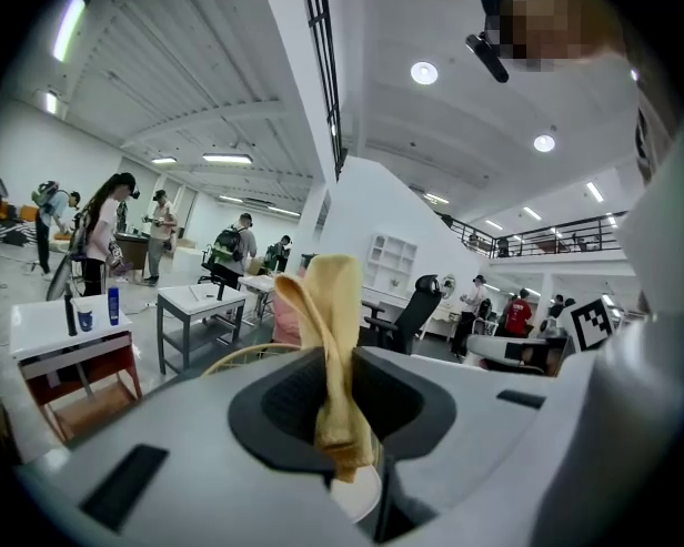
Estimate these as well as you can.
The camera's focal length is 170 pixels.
Q: Check whether the distance from the camera to the cloth near (337, 310) is below 0.065 metres. (yes/no)
A: no
Q: Quick one: depth of the spot at pixel (378, 137)?
A: around 5.0 metres
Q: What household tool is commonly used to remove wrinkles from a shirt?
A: A clothes iron
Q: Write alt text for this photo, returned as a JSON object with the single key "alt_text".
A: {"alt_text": "Fisheye view from a gripper holding a yellowish cloth in a bright white room with people and tables"}
Q: How far is the spot at pixel (355, 139) located from the cloth near (337, 310)?
A: around 6.2 metres
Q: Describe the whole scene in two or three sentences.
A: A wide fisheye view shows a large, bright white room with ceiling lights, a railed upper level, small tables and a black office chair. Several people, some wearing caps and backpacks, stand around the room. In the foreground, a yellowish cloth hangs between dark gripper jaws.
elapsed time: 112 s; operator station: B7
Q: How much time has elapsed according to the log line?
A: 112 s
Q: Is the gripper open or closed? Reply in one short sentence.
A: The gripper is closed on what it holds.
Q: Is the spot at pixel (386, 188) nearer to the point the photo was taken from than the spot at pixel (378, 134)? (yes/no)
A: yes
